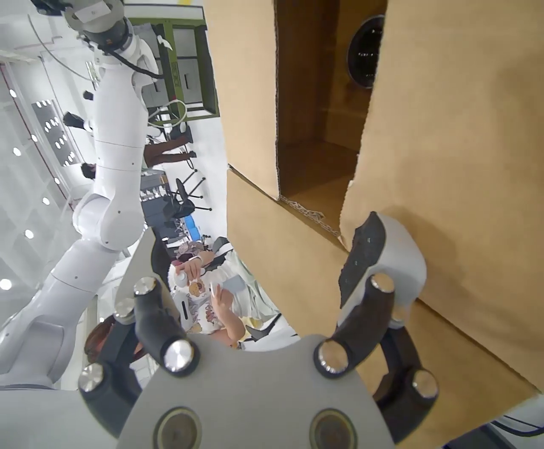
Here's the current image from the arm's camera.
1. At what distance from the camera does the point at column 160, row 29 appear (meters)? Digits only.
1.167
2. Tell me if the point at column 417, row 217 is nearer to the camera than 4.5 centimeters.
No.
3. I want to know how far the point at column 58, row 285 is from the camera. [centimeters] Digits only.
35.7
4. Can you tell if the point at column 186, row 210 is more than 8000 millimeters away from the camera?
No.
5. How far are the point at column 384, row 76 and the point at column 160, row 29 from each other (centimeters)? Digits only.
167.8
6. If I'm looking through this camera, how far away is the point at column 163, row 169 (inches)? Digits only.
160.9
